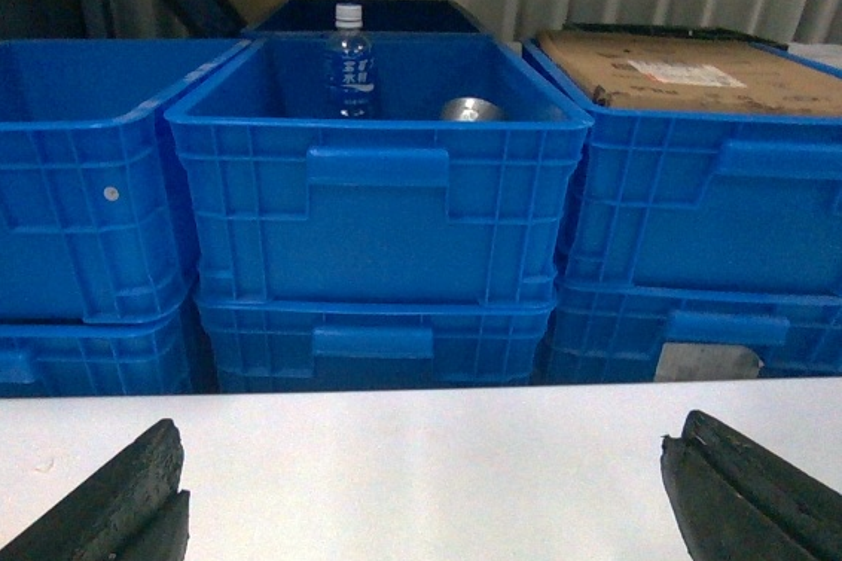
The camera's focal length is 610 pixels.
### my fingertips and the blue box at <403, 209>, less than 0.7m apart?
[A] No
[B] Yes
[B]

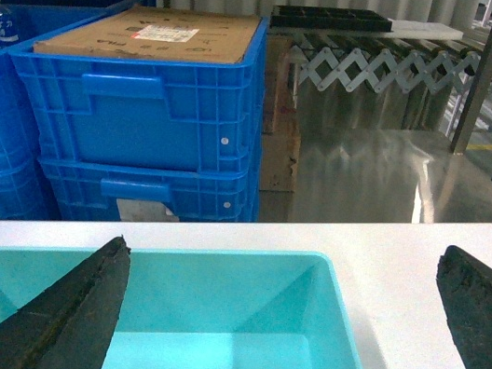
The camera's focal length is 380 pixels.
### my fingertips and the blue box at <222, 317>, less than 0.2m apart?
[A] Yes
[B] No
[B]

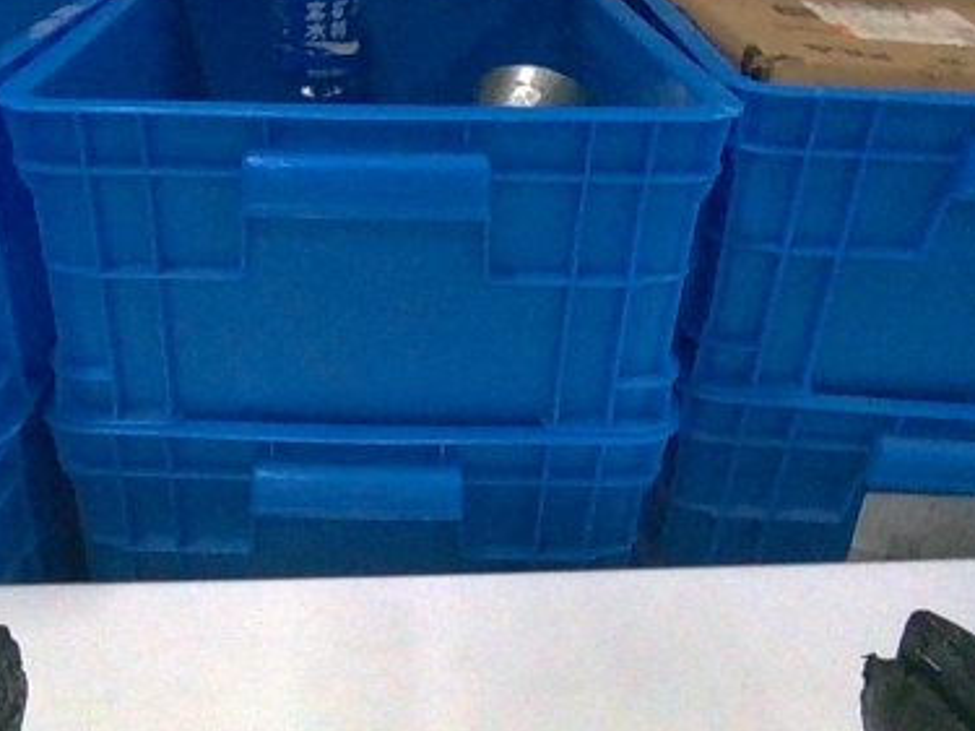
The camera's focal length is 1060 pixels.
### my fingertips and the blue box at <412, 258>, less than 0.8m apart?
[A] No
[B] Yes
[B]

